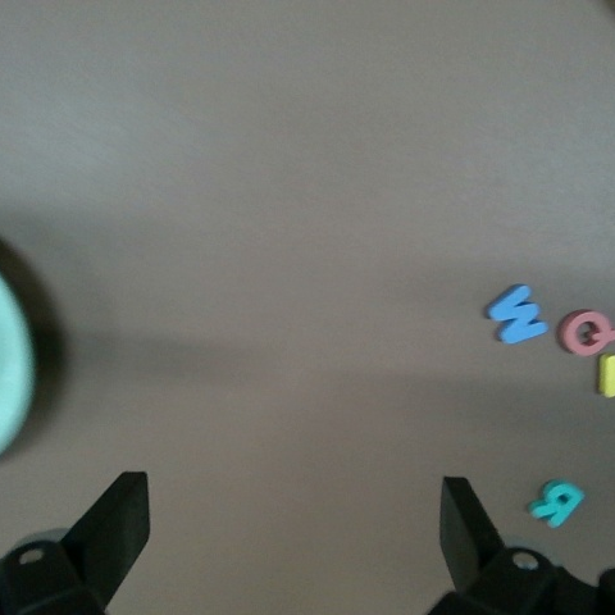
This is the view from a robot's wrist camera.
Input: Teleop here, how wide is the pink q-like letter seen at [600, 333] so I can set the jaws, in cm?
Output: 3 centimeters wide.
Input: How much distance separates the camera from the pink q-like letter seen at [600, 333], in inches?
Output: Close to 14 inches.
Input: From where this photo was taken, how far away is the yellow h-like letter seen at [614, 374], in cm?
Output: The camera is 36 centimeters from the yellow h-like letter seen at [614, 374].
